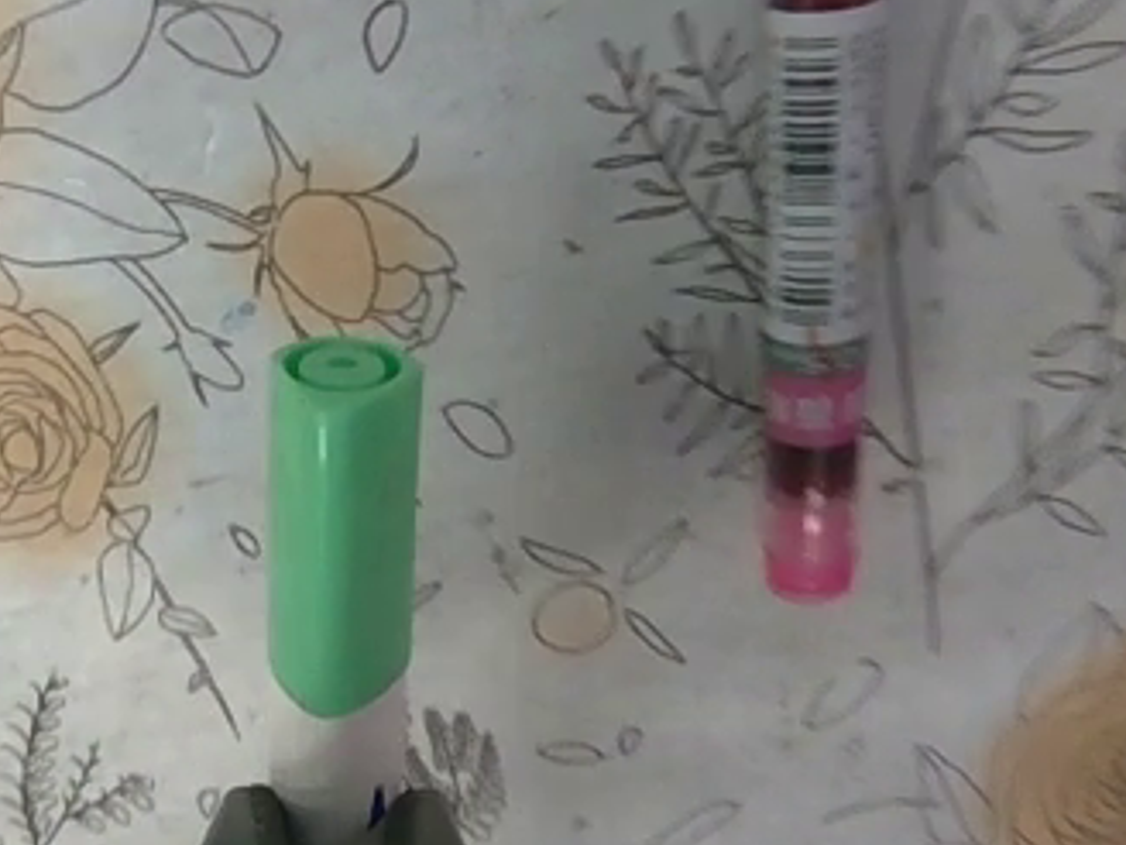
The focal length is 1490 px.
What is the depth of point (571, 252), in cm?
14.2
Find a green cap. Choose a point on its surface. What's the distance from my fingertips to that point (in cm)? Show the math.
Where the fingertips would meet: at (339, 818), depth: about 14.9 cm
Green cap: at (348, 386), depth: about 11.6 cm
Forward = object depth - fingertip depth = 11.6 - 14.9 = -3.3 cm
Right of the fingertips: about 0.1 cm
Down from the fingertips: about -3.8 cm
Distance = sqrt(forward^2 + right^2 + down^2) = sqrt((-3.3)^2 + 0.1^2 + (-3.8)^2) = 5.0 cm
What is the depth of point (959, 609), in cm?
16.5
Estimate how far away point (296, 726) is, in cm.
13.2
